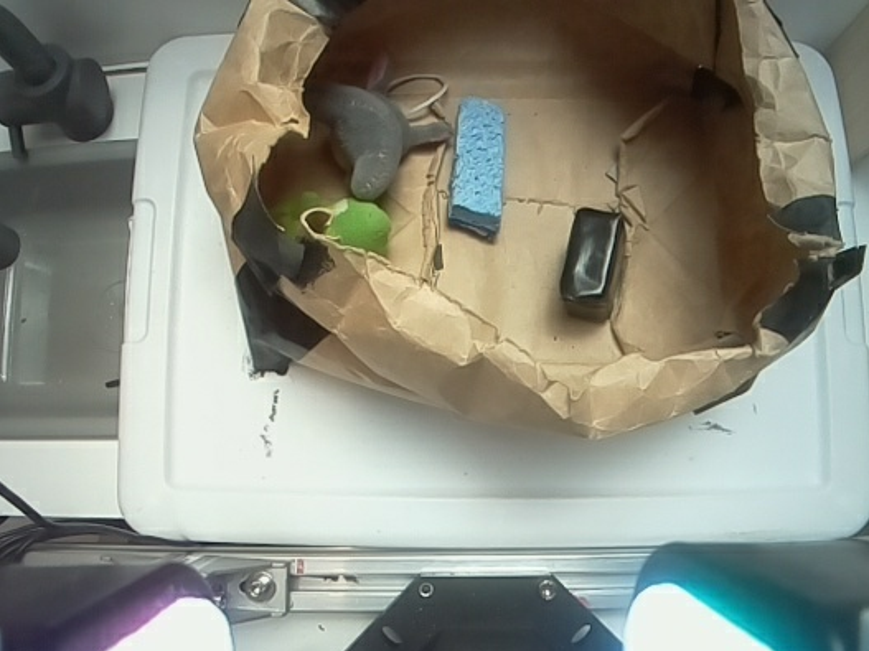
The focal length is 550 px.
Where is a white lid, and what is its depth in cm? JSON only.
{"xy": [485, 463], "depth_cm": 28.4}
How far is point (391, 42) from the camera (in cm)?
28.8
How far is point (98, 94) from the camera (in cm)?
30.7
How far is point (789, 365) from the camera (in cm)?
28.5
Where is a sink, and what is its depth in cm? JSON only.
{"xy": [7, 330], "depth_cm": 30.9}
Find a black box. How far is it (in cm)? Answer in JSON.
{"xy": [592, 262], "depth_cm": 25.1}
